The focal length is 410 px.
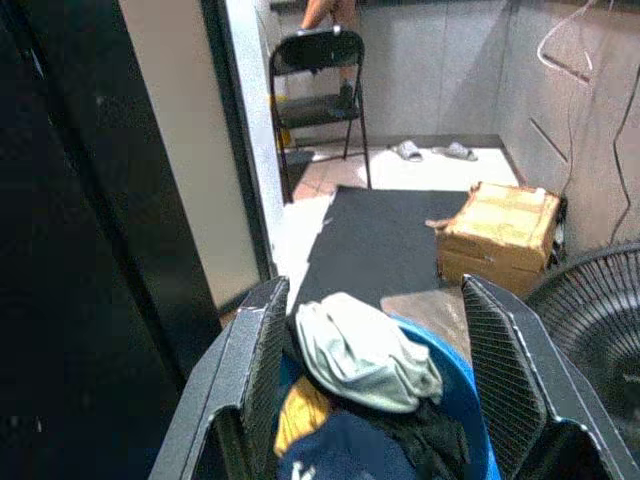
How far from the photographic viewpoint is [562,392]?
6.8 cm

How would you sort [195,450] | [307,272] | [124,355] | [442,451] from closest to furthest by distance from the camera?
[195,450] → [124,355] → [442,451] → [307,272]

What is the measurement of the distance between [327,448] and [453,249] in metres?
0.913

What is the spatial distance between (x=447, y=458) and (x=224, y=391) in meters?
0.474

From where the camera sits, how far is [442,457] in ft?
1.526

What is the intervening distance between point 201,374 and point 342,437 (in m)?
0.458

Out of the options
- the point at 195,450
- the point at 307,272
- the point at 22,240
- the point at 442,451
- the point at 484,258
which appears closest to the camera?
the point at 195,450

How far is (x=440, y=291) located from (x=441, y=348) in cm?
85.1

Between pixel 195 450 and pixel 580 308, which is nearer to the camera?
pixel 195 450

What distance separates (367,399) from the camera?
481 millimetres

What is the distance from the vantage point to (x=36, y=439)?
0.244 m

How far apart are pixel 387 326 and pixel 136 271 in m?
0.307

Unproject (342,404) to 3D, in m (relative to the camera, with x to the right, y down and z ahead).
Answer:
(0.022, 0.207, 0.513)

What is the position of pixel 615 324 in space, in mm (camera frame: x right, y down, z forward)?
(347, 101, 485)

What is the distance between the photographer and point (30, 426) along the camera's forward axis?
24.0 centimetres

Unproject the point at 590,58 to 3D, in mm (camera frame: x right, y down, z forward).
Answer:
(787, -539, 1201)

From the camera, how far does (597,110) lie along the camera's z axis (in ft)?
3.788

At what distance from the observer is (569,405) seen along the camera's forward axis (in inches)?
2.61

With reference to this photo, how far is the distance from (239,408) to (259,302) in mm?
29

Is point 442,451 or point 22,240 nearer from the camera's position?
point 22,240

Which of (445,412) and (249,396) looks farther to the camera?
(445,412)

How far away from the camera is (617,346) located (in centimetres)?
48.7

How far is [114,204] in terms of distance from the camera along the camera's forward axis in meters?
0.321
